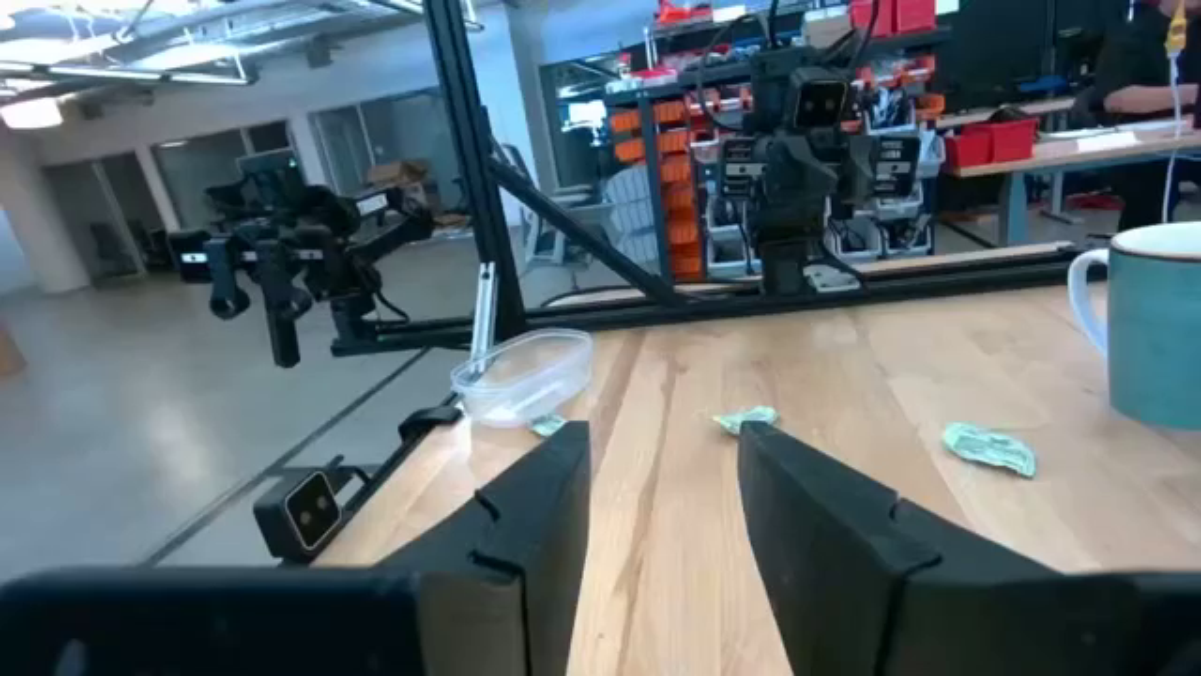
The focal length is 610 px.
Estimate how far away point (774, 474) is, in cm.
8.7
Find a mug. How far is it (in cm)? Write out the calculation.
Location: (1149, 344)
Opposite edges: (1134, 230), (1134, 417)
Size in pixels = 417 - 230 = 187 px
True size: about 12.7 cm
Depth = focal length * true size / size in pixels = 610 * 12.7 / 187 = 41.4 cm
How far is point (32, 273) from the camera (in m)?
5.07
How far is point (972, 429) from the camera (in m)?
0.42
